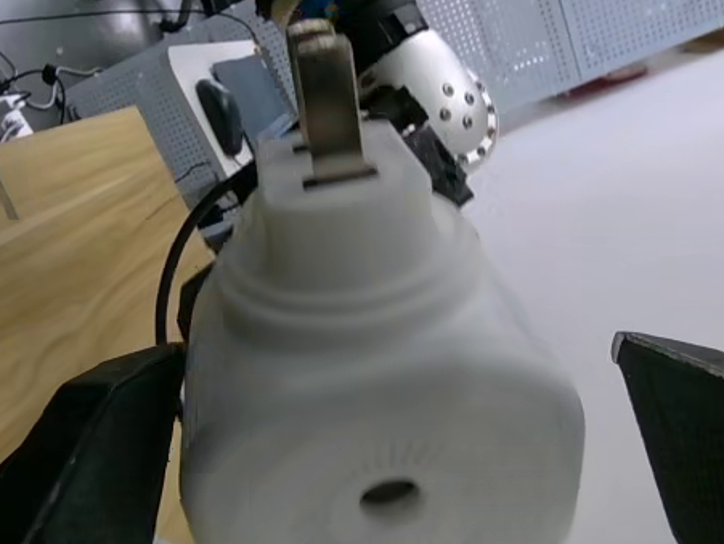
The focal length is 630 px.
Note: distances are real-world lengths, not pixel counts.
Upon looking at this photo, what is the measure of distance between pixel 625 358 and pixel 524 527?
0.031m

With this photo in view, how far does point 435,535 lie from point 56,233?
1.247 ft

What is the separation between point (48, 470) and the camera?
0.205ft

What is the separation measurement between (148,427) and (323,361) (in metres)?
0.025

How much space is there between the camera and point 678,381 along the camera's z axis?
0.085 metres

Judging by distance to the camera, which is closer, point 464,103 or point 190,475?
point 190,475

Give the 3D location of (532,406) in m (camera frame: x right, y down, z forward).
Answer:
(0.023, 0.019, 0.086)

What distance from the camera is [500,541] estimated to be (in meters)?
0.097

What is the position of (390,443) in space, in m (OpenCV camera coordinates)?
(0.004, 0.023, 0.084)

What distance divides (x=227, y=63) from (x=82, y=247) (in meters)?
0.658

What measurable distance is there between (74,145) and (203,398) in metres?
0.433

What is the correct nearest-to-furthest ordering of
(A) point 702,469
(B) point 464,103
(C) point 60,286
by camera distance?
(A) point 702,469
(B) point 464,103
(C) point 60,286

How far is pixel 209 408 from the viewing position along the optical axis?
8.5cm

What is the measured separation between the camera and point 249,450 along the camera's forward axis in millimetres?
82

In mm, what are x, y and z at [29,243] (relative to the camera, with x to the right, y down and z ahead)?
(-203, -17, 376)

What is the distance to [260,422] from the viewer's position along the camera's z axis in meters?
0.081

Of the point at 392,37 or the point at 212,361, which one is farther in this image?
the point at 392,37

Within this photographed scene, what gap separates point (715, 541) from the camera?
77mm

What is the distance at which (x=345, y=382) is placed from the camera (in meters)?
0.080

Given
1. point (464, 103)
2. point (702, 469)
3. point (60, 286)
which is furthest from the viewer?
point (60, 286)

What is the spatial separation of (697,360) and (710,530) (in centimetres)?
2.2

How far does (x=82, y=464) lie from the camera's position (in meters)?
0.065
